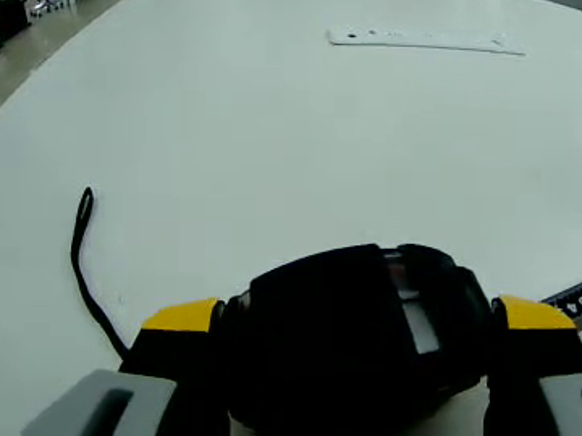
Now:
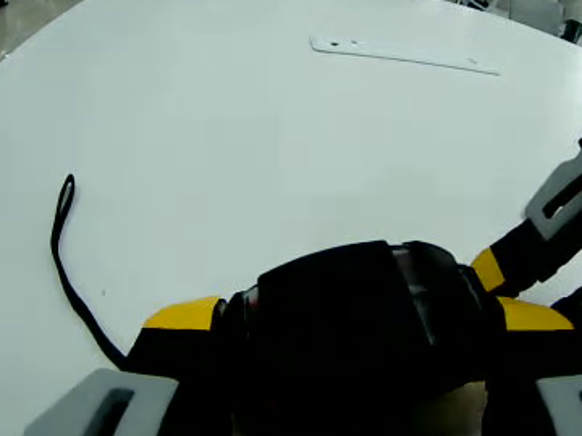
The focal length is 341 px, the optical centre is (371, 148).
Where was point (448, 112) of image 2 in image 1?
[472, 96]
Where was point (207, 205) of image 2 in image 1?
[224, 208]
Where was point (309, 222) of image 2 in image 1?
[326, 219]
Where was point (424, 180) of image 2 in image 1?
[446, 169]
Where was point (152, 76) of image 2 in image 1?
[171, 84]
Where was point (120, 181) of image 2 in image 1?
[140, 189]
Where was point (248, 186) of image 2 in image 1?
[264, 186]
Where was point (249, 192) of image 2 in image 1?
[266, 192]
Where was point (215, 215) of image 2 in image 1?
[232, 217]
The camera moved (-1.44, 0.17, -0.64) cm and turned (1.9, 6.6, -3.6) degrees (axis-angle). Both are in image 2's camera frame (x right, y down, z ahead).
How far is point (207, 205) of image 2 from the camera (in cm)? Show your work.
Same point in image 1: (224, 208)
Lens distortion: too large to triangulate
Estimated depth ≈ 18.0 cm
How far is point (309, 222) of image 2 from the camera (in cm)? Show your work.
Same point in image 1: (326, 219)
Lens distortion: small
Without the rotation = (326, 219) rotated by (-1.9, -6.6, 3.6) degrees = (280, 228)
Shift in x = 280 - 309 = -29 px
Pixels from centre = 280 - 371 = -91 px
Depth = (focal length * move right - pixels from centre * move ahead) / shift = (341 * (-1.44) - (-91) * (-0.64)) / (-29) = (-491.04 - 58.24) / (-29) = -549.28 / (-29) = 18.9 cm
